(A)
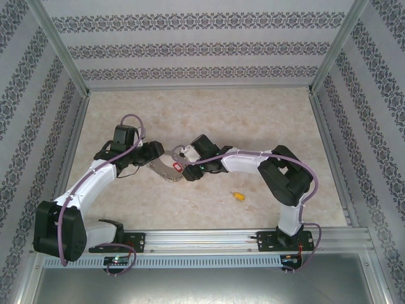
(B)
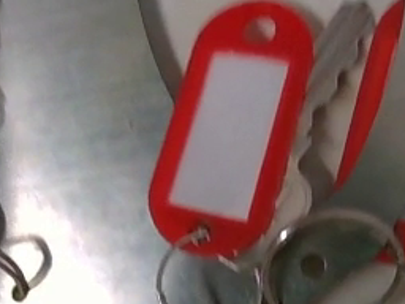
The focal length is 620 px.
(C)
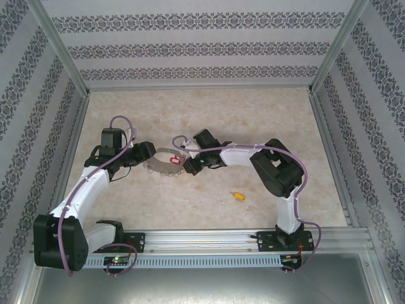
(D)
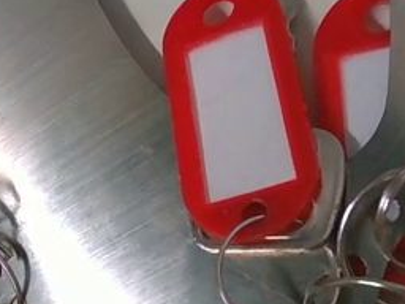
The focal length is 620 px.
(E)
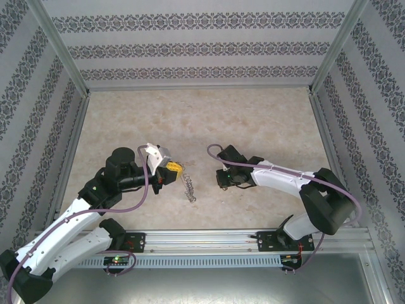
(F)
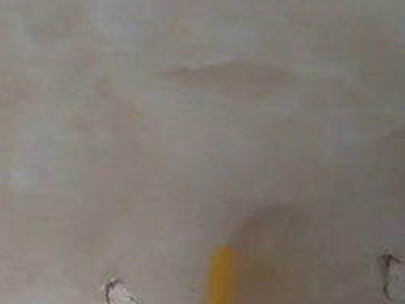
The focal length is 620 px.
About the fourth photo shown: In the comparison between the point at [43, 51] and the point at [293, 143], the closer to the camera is the point at [293, 143].
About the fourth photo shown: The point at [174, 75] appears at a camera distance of 11 cm.
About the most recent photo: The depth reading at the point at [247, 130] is 11 cm.
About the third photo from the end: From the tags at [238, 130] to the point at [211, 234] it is 2 cm.
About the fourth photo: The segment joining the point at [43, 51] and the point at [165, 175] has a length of 4 cm.
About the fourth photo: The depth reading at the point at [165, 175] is 11 cm.
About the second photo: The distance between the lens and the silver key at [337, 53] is 12 cm.
